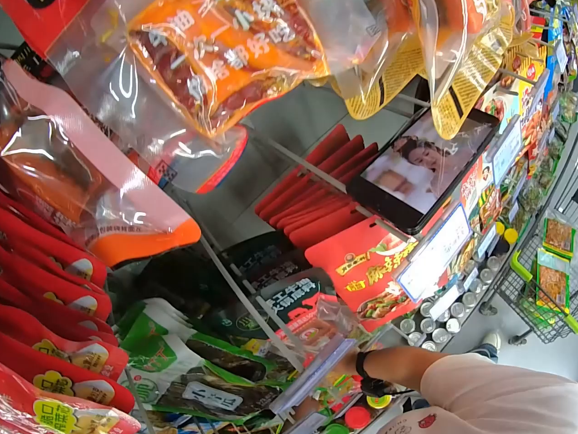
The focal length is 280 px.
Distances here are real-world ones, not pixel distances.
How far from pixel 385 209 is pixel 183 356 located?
9.83 inches

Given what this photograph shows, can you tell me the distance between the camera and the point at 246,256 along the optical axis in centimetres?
32.9

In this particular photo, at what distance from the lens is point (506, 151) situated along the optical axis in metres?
0.212

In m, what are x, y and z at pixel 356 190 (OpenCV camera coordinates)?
(0.057, -0.023, 0.234)

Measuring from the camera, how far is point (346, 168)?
1.002 ft

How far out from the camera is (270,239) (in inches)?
12.97

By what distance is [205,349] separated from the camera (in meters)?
0.323

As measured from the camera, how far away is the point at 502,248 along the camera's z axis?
0.962 metres

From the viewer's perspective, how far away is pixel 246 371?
37.2 cm

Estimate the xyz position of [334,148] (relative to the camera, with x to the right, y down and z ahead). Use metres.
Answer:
(0.054, -0.083, 0.332)

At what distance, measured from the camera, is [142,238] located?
11.4 centimetres

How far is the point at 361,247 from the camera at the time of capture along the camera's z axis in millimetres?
282

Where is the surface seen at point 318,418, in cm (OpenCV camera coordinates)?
(3.1, 29.2, 33.1)
